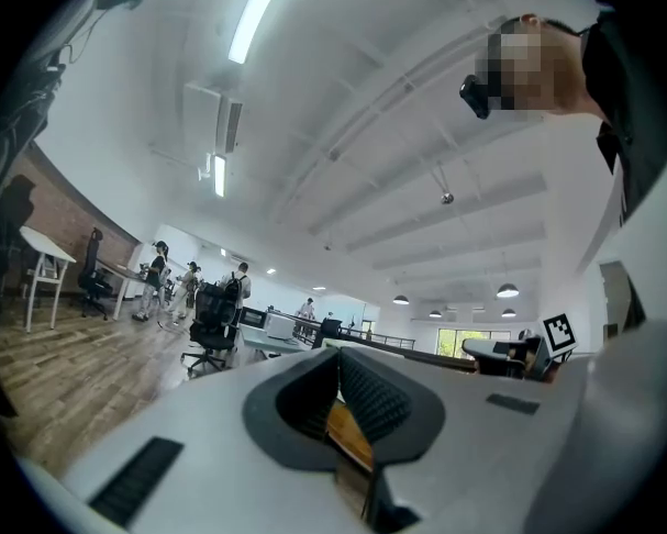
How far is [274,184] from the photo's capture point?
315.5cm

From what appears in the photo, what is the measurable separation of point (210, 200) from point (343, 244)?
411.2cm

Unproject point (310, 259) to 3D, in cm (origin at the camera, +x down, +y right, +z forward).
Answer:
(-21.8, -70.1, 498.6)

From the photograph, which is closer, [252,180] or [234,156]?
[234,156]

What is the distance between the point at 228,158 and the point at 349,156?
2300 mm

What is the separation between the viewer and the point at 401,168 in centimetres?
244.0

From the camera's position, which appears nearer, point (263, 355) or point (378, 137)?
point (378, 137)

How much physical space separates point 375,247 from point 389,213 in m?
1.559

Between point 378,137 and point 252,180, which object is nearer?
point 378,137

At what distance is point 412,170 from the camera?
2.350 m

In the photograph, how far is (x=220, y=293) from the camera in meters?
2.224

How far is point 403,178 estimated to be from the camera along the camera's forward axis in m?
2.495

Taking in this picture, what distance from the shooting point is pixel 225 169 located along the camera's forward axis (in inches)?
85.64

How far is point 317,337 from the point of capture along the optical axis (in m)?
1.683

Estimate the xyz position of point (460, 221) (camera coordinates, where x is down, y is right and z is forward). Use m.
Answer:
(-1.016, 2.814, 3.048)

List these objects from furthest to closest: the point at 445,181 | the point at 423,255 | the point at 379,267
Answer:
the point at 379,267 → the point at 423,255 → the point at 445,181

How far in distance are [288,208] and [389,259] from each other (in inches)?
144.84

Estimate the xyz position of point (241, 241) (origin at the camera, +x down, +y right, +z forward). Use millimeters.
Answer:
(-670, -2391, 3961)

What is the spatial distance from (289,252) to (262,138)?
2984 millimetres

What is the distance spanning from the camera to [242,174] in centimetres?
292.1

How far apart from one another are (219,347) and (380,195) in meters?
3.500

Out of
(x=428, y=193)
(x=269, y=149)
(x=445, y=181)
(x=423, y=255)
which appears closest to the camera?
(x=445, y=181)

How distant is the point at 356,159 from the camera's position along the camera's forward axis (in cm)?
245.4
